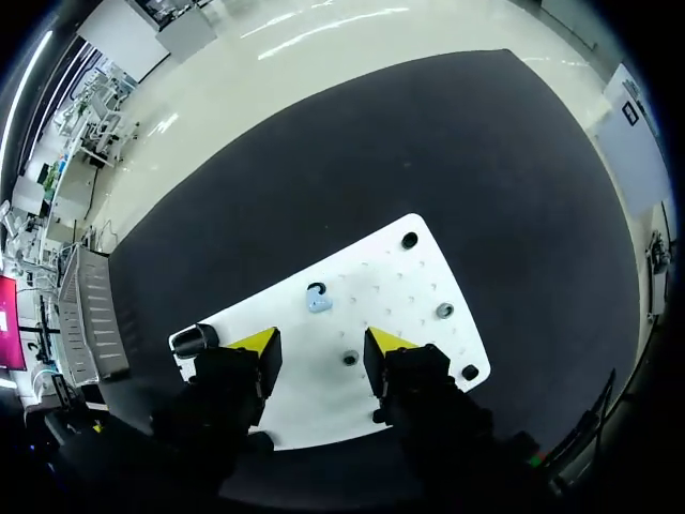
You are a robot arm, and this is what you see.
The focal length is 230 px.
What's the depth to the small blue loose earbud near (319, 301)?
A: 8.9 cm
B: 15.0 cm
B
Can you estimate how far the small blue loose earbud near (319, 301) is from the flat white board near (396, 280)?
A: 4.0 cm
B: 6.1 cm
B
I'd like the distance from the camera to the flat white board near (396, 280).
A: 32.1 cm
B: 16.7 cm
B
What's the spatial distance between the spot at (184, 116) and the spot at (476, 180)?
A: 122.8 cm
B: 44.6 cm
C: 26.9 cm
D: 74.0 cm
B
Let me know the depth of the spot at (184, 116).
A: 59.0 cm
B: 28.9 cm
B
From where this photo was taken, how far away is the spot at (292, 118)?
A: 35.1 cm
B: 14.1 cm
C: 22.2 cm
C
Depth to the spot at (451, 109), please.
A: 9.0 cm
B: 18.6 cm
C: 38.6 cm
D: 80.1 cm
B
